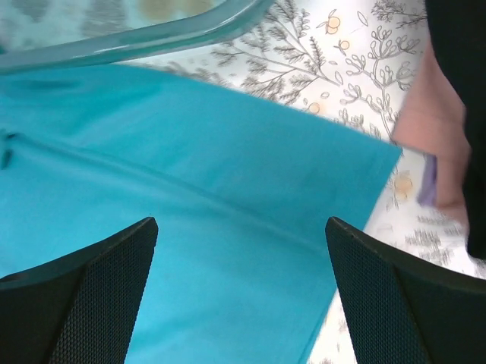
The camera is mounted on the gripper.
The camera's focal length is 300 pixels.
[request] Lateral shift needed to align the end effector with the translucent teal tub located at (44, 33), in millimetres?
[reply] For the translucent teal tub located at (44, 33): 209 mm to the left.
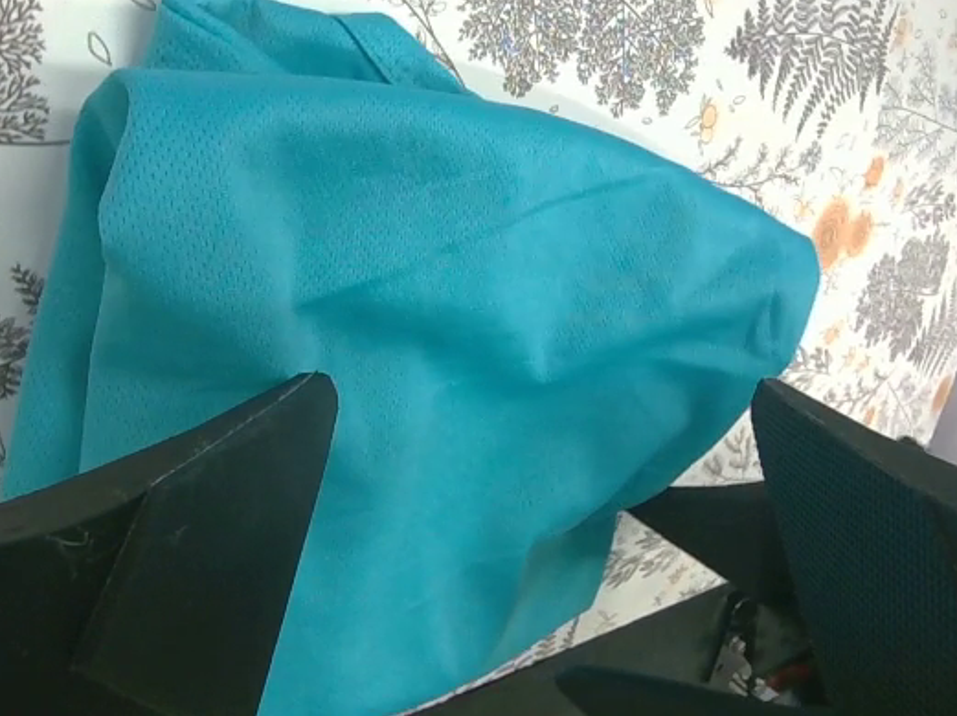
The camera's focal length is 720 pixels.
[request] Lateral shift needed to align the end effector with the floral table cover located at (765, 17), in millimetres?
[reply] For the floral table cover located at (765, 17): 97 mm to the right.
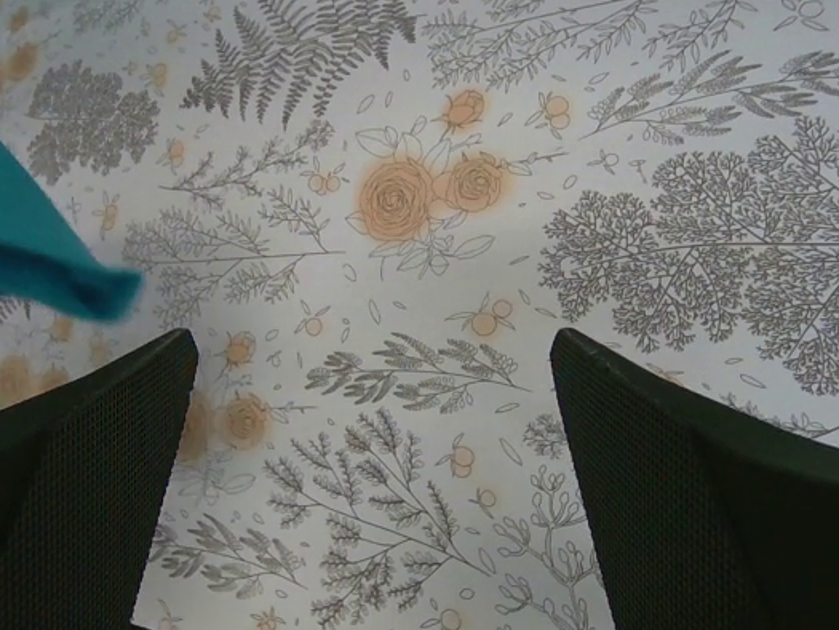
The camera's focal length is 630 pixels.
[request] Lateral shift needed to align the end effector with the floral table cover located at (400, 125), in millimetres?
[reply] For the floral table cover located at (400, 125): 12 mm to the right.
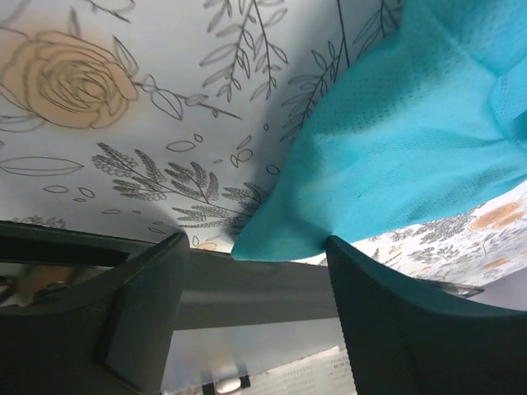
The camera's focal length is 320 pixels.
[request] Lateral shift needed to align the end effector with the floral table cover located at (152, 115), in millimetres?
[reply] For the floral table cover located at (152, 115): 28 mm to the left.
